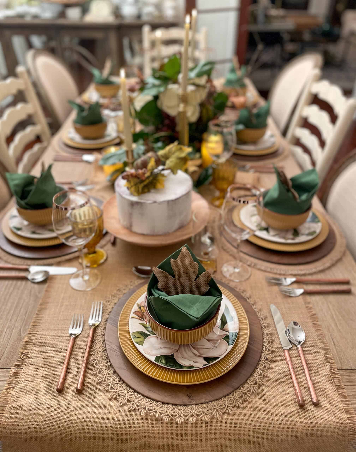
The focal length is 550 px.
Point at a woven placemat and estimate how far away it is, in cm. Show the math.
Position in the image: (170, 408)
Opposite edges: (93, 372), (261, 384)
Apparent size = √((261 - 93)² + (384 - 372)²) = 168 px
Actual size ≈ 33.6 cm
Depth = focal length · actual size / apparent size = 550 · 33.6 / 168 = 110.0 cm
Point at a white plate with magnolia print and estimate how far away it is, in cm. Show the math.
Position in the image: (188, 350)
Opposite edges: (133, 341), (236, 339)
Apparent size = √((236 - 133)² + (341 - 339)²) = 103 px
Actual size ≈ 21.4 cm
Depth = focal length · actual size / apparent size = 550 · 21.4 / 103 = 114.3 cm
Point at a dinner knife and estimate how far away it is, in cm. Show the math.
Position in the image: (286, 350)
Opposite edges: (273, 304), (302, 406)
Apparent size = √((302 - 273)² + (406 - 304)²) = 106 px
Actual size ≈ 23.1 cm
Depth = focal length · actual size / apparent size = 550 · 23.1 / 106 = 119.9 cm
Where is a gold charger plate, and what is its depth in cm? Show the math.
Position in the image: (178, 373)
Opposite edges: (121, 346), (245, 350)
Apparent size = √((245 - 121)² + (350 - 346)²) = 124 px
Actual size ≈ 25.4 cm
Depth = focal length · actual size / apparent size = 550 · 25.4 / 124 = 112.7 cm
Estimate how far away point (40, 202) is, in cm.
148.3
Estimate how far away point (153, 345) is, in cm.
114.4
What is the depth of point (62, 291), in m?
1.334
